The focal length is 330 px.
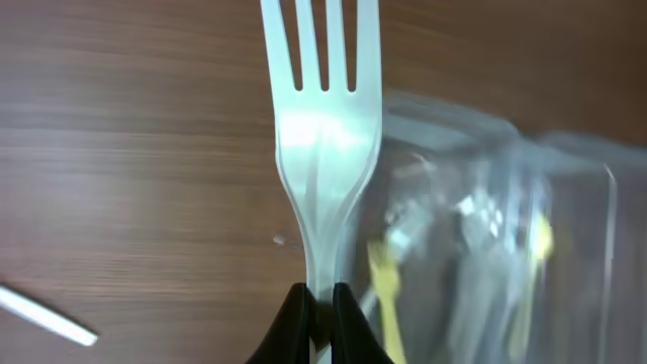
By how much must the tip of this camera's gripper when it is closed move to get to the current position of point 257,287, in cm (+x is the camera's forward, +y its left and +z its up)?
(19.9, 5.9, -6.0)

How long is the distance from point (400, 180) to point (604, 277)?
27.7 cm

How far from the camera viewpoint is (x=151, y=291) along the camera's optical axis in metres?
0.276

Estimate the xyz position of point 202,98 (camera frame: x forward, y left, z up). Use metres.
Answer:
(0.293, 0.108, 0.075)

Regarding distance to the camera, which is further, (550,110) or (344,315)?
(550,110)

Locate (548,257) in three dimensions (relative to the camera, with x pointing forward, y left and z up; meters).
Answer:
(0.360, -0.249, -0.083)

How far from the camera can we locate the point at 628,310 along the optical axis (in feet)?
1.251

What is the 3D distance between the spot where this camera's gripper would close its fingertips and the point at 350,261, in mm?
223

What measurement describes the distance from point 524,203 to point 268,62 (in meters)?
0.307

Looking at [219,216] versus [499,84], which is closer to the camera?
[219,216]

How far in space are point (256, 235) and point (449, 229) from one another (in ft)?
0.637

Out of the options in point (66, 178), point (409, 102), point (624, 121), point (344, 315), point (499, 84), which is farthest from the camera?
point (624, 121)

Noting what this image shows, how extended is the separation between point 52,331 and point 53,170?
12.9 centimetres

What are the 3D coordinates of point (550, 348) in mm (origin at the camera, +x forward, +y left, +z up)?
(357, -250, -182)

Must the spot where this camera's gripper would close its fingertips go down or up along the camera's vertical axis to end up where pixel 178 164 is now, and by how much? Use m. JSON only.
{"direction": "up", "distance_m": 0.050}

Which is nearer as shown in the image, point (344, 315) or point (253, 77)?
point (344, 315)

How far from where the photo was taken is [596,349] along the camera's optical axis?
369 millimetres

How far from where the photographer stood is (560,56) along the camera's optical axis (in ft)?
1.243

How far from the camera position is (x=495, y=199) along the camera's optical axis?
34.9 cm

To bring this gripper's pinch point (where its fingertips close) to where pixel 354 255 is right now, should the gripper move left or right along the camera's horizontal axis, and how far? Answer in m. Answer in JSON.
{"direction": "right", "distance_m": 0.030}

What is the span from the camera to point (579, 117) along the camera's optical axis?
381 mm

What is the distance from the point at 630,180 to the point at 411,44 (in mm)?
316

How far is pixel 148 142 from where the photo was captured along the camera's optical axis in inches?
11.09

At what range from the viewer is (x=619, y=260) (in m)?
0.383

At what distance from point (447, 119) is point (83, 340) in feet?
1.268

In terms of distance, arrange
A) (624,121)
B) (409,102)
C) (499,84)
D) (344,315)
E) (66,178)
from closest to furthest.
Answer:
(344,315)
(66,178)
(409,102)
(499,84)
(624,121)

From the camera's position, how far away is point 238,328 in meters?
0.289
